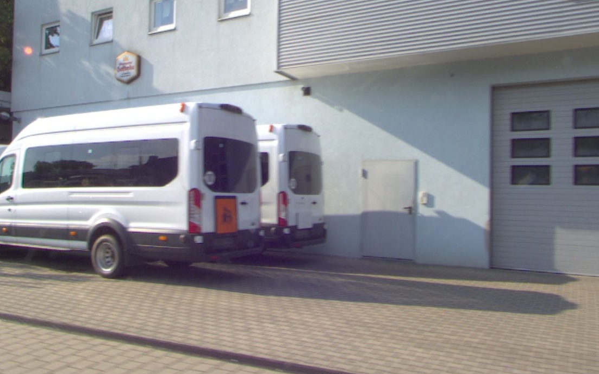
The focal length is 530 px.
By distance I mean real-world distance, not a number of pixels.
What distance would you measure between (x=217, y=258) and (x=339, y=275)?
9.08 ft

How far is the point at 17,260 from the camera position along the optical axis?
10.0 m

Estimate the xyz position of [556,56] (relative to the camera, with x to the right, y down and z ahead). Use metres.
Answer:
(4.70, -2.33, 10.48)

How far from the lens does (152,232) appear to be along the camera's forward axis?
7961mm

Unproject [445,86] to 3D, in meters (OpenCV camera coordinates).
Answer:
(2.94, -1.98, 11.32)

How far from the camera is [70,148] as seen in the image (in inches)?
347

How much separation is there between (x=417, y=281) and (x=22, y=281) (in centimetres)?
636

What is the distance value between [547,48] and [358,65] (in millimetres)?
3453

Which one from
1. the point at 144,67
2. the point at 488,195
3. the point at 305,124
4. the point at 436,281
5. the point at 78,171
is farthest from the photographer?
the point at 144,67

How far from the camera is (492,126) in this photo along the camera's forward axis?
11.0m

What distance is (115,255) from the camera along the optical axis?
27.1ft

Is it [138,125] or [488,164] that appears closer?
[138,125]

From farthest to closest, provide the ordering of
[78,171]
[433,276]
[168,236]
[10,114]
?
[10,114], [433,276], [78,171], [168,236]

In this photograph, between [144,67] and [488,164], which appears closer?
[488,164]

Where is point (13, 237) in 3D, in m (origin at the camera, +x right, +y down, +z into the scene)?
(-5.40, 0.93, 9.51)

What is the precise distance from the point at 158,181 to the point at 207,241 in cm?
114

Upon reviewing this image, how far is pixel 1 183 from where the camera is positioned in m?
9.86

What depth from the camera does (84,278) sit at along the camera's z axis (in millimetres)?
8238

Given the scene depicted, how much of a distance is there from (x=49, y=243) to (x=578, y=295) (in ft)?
27.9

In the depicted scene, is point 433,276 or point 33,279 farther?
point 433,276

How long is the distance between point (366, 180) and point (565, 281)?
4141 millimetres

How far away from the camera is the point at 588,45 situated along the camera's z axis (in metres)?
10.1

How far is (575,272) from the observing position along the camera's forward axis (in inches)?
413
